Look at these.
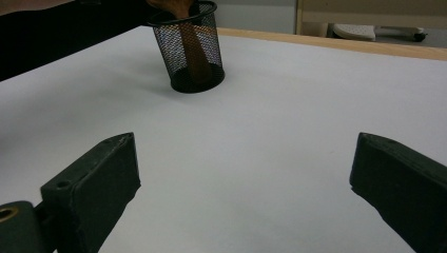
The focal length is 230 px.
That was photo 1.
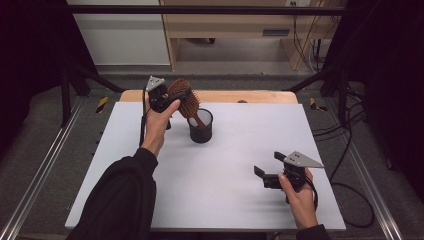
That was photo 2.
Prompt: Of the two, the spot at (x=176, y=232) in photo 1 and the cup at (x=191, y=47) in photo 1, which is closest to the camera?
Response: spot at (x=176, y=232) in photo 1

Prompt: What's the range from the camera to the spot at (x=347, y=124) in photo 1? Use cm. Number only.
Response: 23.0

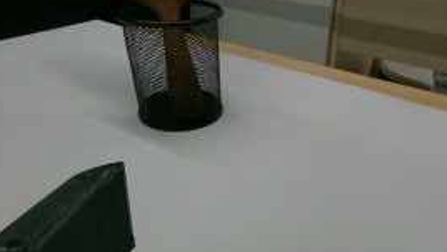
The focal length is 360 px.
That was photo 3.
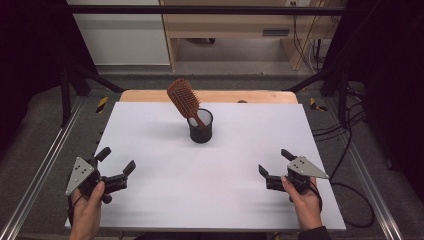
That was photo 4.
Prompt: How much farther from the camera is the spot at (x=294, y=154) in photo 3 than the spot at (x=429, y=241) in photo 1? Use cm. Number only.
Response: 23.6

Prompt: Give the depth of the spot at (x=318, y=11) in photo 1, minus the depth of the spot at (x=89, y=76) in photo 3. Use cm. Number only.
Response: 84.1

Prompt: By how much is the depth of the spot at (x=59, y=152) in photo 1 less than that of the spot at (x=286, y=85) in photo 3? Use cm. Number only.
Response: 16.7

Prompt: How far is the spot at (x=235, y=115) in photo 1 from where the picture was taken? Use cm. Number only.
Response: 26.8

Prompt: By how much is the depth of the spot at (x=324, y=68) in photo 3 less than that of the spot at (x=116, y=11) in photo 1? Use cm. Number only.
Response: 43.9

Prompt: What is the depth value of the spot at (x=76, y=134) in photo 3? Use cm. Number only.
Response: 33.8

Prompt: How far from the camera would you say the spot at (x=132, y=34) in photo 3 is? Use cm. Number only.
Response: 30.5

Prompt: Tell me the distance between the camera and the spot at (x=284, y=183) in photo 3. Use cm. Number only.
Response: 26.7

